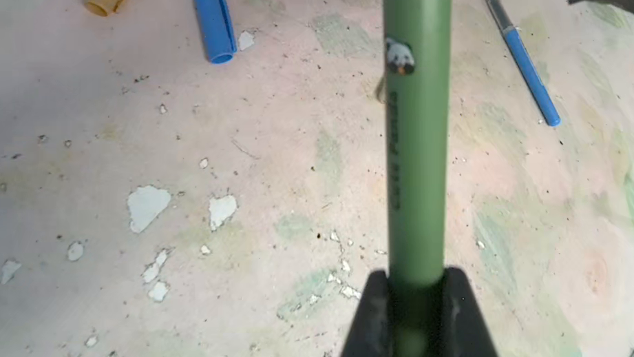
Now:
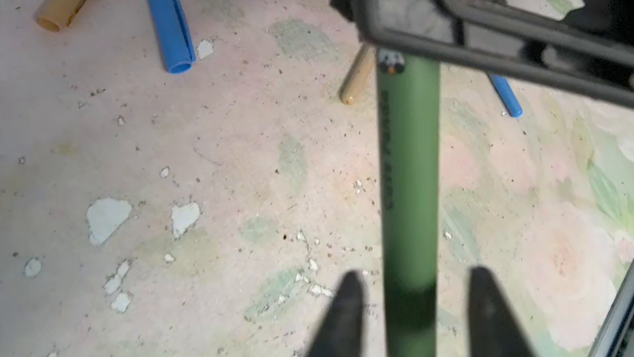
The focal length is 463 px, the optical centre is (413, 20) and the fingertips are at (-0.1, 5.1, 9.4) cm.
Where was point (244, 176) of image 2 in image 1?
[281, 171]
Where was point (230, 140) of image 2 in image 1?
[268, 134]
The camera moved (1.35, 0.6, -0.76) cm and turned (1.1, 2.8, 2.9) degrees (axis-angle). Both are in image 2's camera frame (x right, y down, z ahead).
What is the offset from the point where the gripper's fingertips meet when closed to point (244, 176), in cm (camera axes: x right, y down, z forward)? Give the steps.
Same point in image 1: (281, 171)
Lens distortion: small
With the camera's turn undone = (281, 171) rotated by (-1.1, -2.8, -2.9) degrees = (263, 190)
Parallax in x = 263 - 244 = 19 px
Pixels from centre = 263 - 413 = -150 px
Depth = (focal length * move right - pixels from centre * move ahead) / parallax = (463 * 1.35 - (-150) * (-0.76)) / 19 = (625.05 - 114) / 19 = 511.05 / 19 = 26.9 cm
Right of the camera: about -9.8 cm
Down from the camera: about 8.4 cm
From the fingertips = (right, down, depth) - fingertips = (-9.8, 8.4, 26.9) - (-0.1, 5.1, 9.4) = (-9.7, 3.3, 17.5) cm
Between the fingers? no
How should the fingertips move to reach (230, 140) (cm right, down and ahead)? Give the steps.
Same point in image 1: (268, 134)
Lens distortion: small
With the camera's turn undone = (268, 134) rotated by (-1.1, -2.8, -2.9) degrees = (248, 153)
Parallax in x = 248 - 230 = 18 px
Pixels from centre = 248 - 413 = -165 px
Depth = (focal length * move right - pixels from centre * move ahead) / parallax = (463 * 1.35 - (-165) * (-0.76)) / 18 = (625.05 - 125.4) / 18 = 499.65 / 18 = 27.8 cm
Right of the camera: about -10.9 cm
Down from the camera: about 6.6 cm
From the fingertips = (right, down, depth) - fingertips = (-10.9, 6.6, 27.8) - (-0.1, 5.1, 9.4) = (-10.8, 1.5, 18.4) cm
Between the fingers? no
